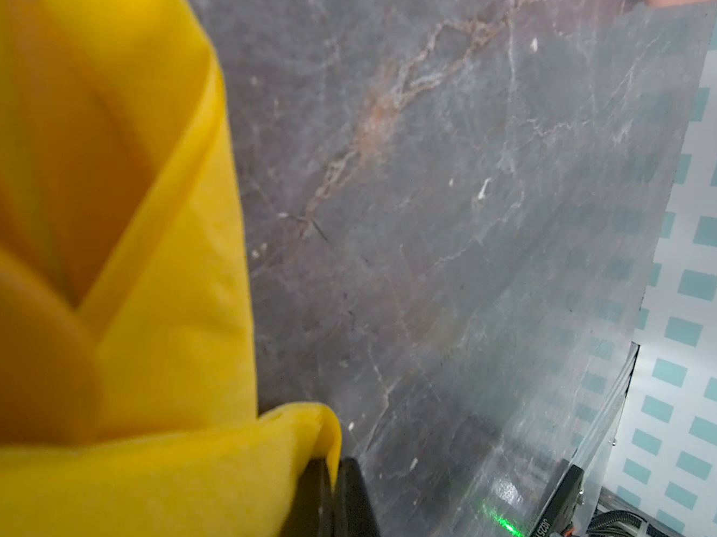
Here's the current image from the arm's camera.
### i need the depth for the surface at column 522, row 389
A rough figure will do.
205 mm

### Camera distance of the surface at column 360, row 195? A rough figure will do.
84 mm

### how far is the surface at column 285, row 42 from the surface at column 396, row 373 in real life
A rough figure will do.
88 mm

